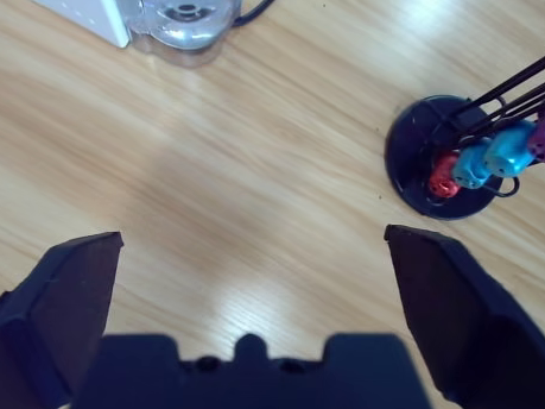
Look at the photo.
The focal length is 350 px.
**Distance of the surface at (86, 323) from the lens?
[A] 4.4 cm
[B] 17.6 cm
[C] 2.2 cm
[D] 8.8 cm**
[D]

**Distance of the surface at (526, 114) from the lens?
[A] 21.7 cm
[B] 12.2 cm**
[A]

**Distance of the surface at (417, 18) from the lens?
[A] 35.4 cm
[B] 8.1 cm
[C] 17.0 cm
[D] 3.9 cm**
[A]

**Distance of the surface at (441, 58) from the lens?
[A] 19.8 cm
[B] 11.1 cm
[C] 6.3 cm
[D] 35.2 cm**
[D]

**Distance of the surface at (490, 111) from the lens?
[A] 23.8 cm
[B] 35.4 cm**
[B]

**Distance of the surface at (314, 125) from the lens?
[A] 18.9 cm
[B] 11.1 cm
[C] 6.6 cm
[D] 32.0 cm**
[D]

